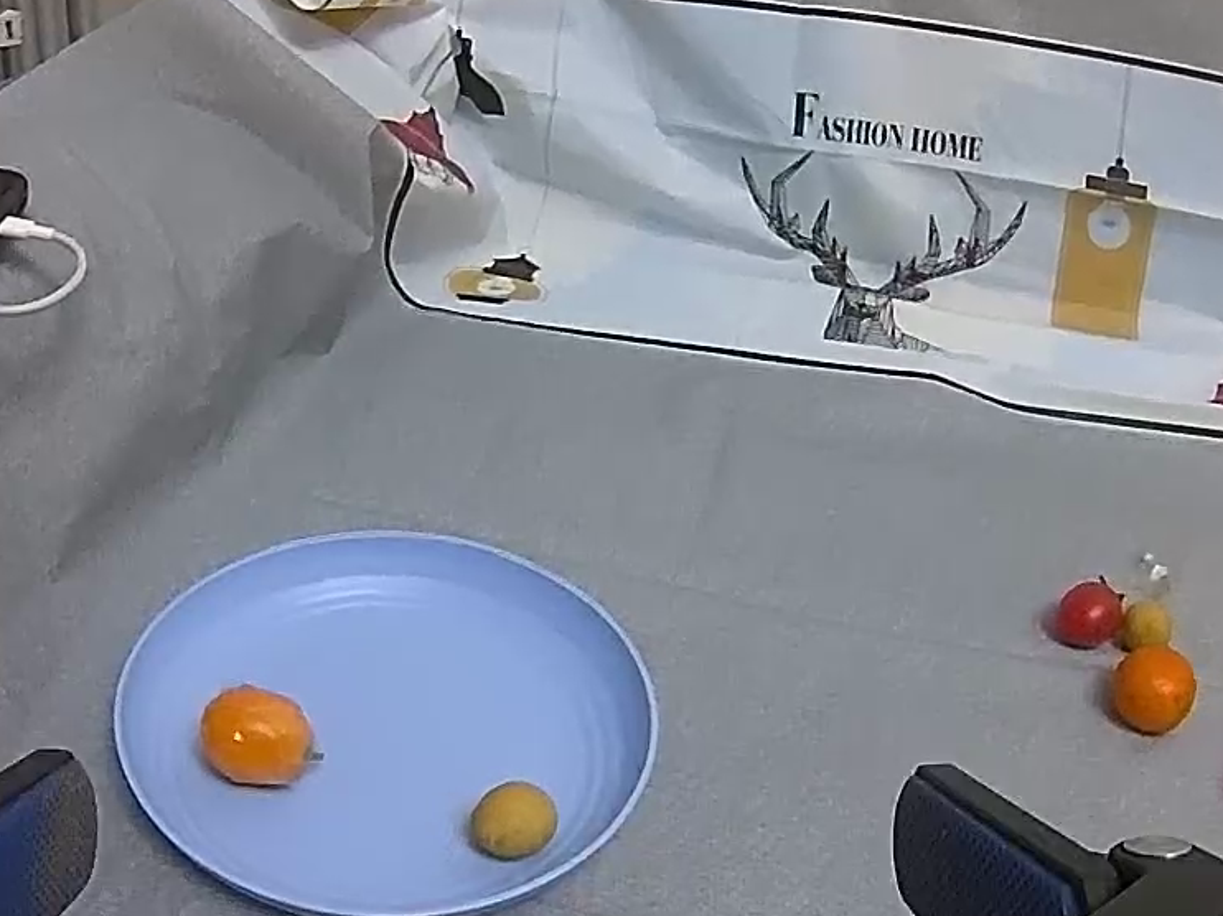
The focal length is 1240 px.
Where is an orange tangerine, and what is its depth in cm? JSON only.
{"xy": [257, 733], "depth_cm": 42.1}
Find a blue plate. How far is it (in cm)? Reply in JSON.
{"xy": [411, 602], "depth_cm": 51.5}
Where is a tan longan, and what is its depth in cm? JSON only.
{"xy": [513, 819], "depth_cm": 40.9}
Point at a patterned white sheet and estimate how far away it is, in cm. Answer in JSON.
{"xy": [1087, 231], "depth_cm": 72.4}
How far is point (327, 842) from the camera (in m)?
0.412
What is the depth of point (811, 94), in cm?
74.8
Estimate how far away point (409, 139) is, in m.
0.726
